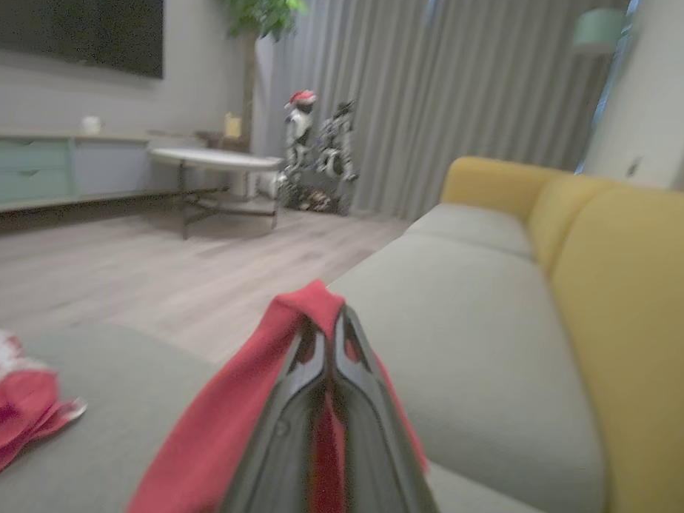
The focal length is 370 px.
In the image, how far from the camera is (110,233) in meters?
2.004

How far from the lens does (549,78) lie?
308.8 centimetres

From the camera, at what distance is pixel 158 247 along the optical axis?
1892 mm

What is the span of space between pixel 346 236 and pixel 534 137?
73.16 inches

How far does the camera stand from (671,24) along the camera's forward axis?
187.7 cm

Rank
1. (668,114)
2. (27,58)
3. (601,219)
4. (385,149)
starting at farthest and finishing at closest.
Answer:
(385,149), (27,58), (668,114), (601,219)

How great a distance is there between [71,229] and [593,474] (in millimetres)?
2398

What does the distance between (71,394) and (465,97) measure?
11.839ft

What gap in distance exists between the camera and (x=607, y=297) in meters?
0.768

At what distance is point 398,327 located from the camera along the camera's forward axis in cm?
67.2

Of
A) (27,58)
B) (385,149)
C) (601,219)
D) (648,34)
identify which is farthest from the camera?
(385,149)

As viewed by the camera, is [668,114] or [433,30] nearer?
[668,114]

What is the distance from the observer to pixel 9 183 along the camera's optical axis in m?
1.678

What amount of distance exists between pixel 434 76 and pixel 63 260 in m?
3.188

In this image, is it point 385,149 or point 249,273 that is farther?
point 385,149

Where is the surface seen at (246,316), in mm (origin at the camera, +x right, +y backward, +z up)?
(-362, -1348, -226)

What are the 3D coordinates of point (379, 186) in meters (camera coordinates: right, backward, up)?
(0.371, -3.766, 0.692)

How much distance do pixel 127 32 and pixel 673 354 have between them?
9.750 feet

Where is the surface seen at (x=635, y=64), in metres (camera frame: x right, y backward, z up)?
(1.789, -2.331, 1.174)

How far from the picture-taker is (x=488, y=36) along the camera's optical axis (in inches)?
125.94

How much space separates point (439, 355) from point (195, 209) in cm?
256.0

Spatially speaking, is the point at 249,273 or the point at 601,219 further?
the point at 249,273

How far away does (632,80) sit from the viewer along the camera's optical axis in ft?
7.526
